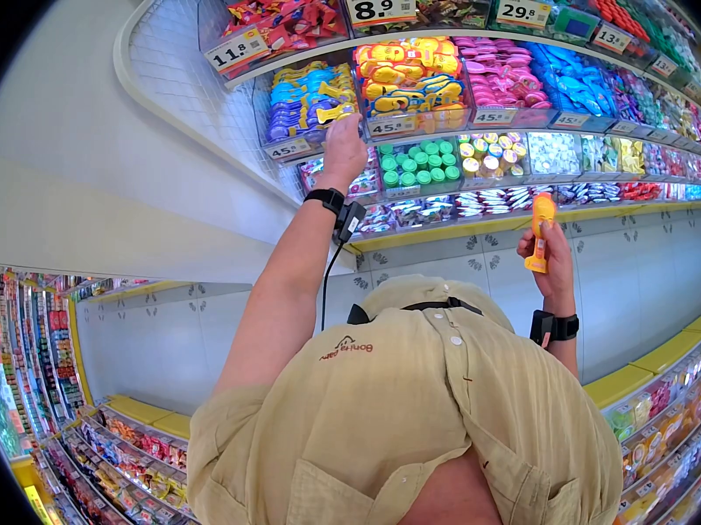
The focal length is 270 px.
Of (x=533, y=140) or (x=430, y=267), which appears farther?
(x=430, y=267)

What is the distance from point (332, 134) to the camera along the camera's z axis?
438 mm

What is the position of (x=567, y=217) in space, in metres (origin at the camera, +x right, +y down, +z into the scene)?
(1.284, -0.283, 1.205)

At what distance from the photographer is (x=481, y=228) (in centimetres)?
132.1

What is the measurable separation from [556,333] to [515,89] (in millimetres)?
483

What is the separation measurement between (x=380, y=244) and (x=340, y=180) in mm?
991

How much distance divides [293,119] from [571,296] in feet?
2.016

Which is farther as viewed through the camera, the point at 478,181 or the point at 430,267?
the point at 430,267

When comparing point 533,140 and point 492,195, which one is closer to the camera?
point 533,140

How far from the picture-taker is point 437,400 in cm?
15.9

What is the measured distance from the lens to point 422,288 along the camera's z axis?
397 millimetres

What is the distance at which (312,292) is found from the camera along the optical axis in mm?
343

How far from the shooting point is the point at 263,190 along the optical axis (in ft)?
1.635

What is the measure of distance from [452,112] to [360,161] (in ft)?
0.729

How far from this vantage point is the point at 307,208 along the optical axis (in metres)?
0.381

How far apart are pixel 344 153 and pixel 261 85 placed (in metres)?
0.319

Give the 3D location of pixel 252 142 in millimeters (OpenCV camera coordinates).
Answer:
(-199, -240, 477)

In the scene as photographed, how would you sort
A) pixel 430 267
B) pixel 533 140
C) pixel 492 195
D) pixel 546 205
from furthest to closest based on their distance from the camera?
pixel 430 267
pixel 492 195
pixel 533 140
pixel 546 205

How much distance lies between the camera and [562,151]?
0.593 meters

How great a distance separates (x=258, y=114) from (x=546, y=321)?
0.648 metres

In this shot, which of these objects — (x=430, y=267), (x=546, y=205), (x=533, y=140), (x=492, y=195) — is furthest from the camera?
(x=430, y=267)

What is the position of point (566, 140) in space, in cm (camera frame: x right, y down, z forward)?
(68.1, -40.2, 58.8)

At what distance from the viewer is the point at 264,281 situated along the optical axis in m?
0.308
